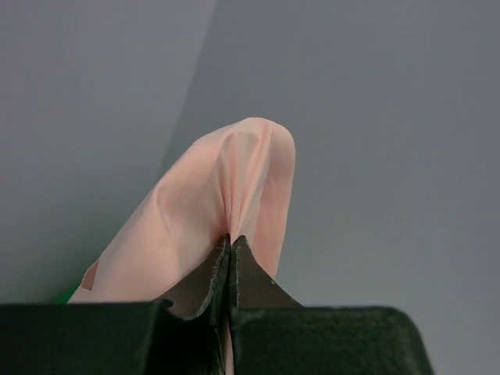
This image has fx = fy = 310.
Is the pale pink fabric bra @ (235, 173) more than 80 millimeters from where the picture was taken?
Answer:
yes
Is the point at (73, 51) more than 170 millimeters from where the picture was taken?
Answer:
yes
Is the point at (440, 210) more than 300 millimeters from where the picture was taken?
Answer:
yes
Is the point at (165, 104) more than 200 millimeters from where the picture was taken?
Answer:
yes
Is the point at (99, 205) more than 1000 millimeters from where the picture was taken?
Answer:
no
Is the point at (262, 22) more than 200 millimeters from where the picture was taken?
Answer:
yes
